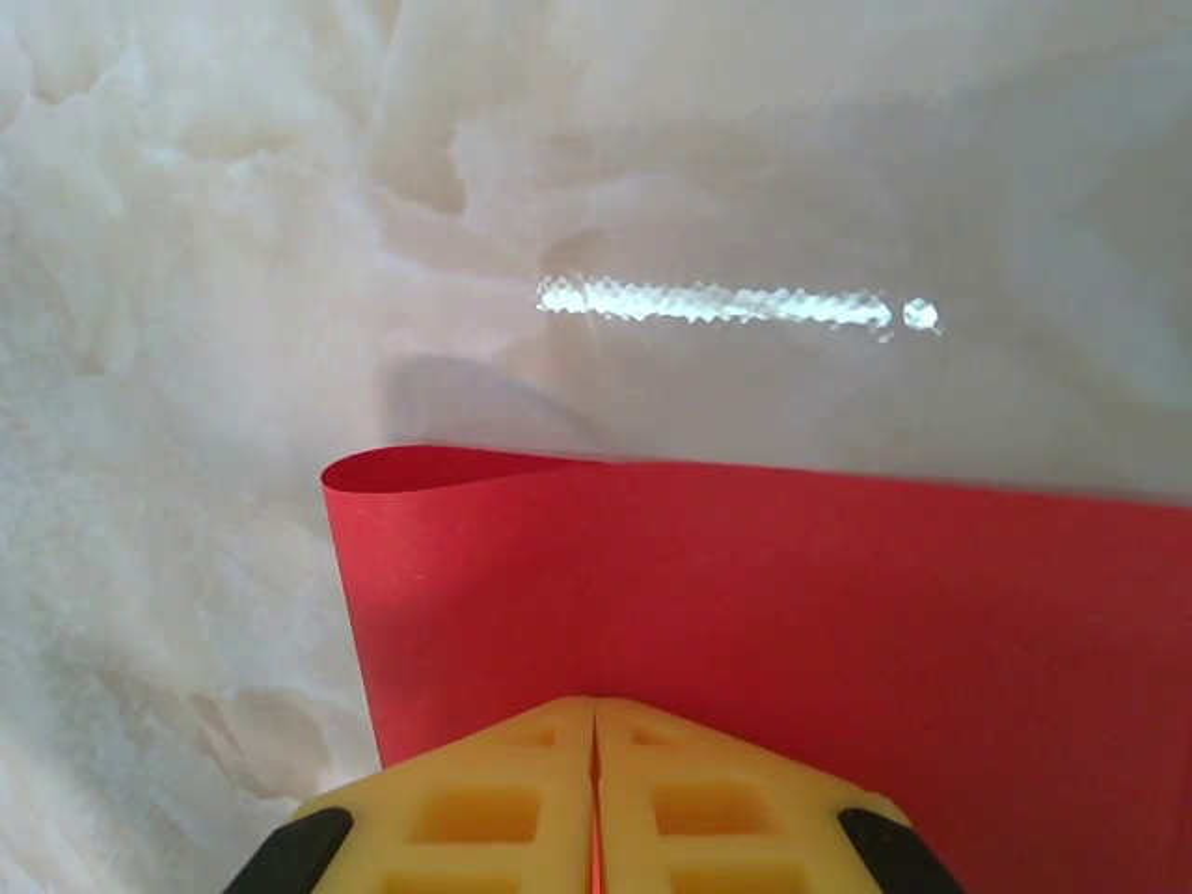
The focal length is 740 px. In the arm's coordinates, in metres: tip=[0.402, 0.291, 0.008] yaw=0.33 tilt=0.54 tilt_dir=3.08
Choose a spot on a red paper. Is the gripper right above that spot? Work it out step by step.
Red paper: pixel (965, 650)
Spot straight below the gripper: (602, 731)
Error right in the image ≈ 0.040 m
Error up in the image ≈ 0.022 m
Image right, in the arm's axes = (cos(yaw), sin(yaw)) = (cos(0.33), sin(0.33)) = (0.946, 0.324)
Image up, in the arm's axes = (-sin(yaw), cos(yaw)) = (-0.324, 0.946)
Move = error right * image right + error up * image up = 0.040 * (0.946, 0.324) + 0.022 * (-0.324, 0.946) = (0.031, 0.034) m
New position = tip + move = (0.402, 0.291) + (0.031, 0.034) = (0.433, 0.325) m
Length of the move = sqrt(0.031^2 + 0.034^2) = 0.046 m
Lined up (within 0.02 m)? 0.046 >= 0.02, so no
